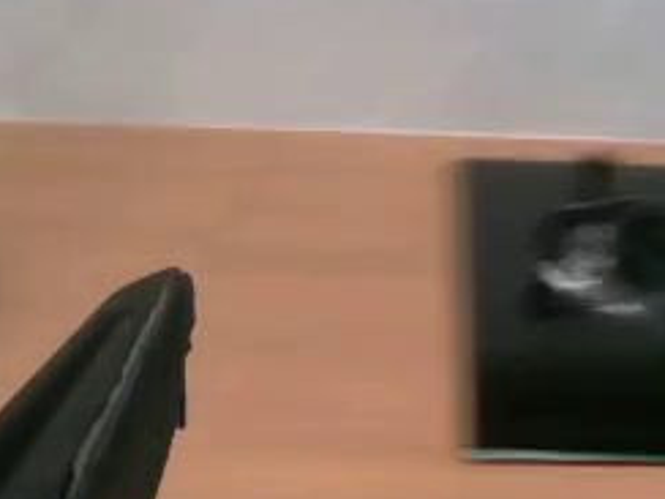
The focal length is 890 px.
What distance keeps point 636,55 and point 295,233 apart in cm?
39.9

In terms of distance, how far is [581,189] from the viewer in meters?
0.766

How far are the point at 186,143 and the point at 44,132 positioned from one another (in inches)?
5.37

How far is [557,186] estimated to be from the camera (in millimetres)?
777

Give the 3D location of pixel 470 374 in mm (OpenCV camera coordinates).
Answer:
(89, 81, 567)

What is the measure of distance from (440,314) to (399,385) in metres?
0.081

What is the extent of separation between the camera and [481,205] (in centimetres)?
75.2

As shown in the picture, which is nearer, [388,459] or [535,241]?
[388,459]

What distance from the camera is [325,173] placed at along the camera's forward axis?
813 mm

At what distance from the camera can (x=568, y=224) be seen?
27.96 inches

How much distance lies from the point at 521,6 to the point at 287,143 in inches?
10.15

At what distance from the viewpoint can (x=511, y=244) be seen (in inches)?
27.47

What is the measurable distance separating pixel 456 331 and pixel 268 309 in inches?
5.24

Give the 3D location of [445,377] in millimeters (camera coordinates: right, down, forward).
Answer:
(73, 83, 566)

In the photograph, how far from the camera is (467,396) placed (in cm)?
55.0

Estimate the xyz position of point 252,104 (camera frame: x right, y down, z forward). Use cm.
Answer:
(-7.7, -14.4, 93.5)

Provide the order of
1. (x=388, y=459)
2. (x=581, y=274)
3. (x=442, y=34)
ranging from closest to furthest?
1. (x=388, y=459)
2. (x=581, y=274)
3. (x=442, y=34)

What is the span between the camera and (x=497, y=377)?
0.562 meters

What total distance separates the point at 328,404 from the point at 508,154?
0.391m

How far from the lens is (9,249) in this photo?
2.337ft

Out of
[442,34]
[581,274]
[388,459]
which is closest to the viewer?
[388,459]

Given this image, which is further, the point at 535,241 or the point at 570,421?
the point at 535,241
